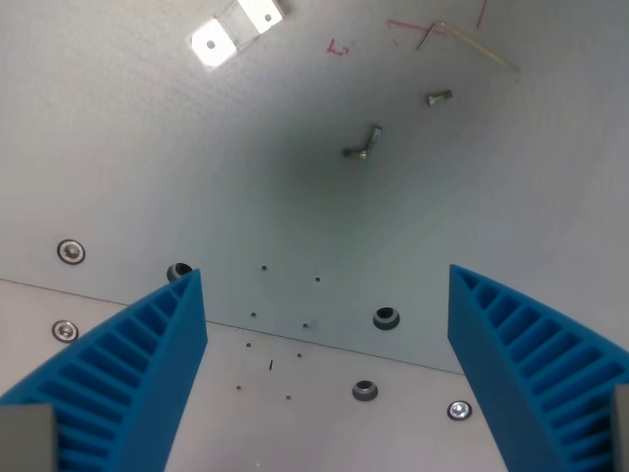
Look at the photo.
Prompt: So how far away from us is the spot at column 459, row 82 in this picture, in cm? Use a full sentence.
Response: The depth of the spot at column 459, row 82 is 27.8 cm.

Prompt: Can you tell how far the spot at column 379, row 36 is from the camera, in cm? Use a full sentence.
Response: In this image, the depth of the spot at column 379, row 36 is roughly 26.9 cm.

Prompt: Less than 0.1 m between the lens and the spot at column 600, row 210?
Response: no

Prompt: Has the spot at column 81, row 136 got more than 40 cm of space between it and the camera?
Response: no

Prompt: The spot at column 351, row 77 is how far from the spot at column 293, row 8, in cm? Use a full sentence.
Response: The actual distance between the spot at column 293, row 8 and the spot at column 351, row 77 is close to 3.8 cm.

